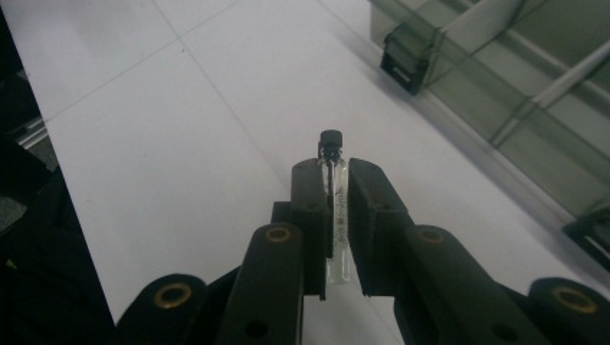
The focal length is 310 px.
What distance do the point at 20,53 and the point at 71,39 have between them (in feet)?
0.132

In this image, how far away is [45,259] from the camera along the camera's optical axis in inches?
10.12

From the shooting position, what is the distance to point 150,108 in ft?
0.655

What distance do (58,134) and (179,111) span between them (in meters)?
0.084

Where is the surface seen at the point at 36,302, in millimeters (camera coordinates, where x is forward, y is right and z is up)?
(244, -210, -102)

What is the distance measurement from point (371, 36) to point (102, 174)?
7.26 inches

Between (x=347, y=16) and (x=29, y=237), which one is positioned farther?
(x=29, y=237)

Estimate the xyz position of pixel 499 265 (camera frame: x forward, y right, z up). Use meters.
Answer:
(0.138, 0.087, -0.041)

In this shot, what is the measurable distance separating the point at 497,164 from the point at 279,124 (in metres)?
0.115

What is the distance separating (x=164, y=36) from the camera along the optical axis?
222mm

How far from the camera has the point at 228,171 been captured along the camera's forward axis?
0.175 m

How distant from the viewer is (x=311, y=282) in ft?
0.244

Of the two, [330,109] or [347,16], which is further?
[347,16]

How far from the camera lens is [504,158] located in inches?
6.04

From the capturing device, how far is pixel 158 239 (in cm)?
16.6

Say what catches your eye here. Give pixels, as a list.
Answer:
- small glass vial [337,209]

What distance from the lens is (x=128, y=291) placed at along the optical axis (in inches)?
6.24
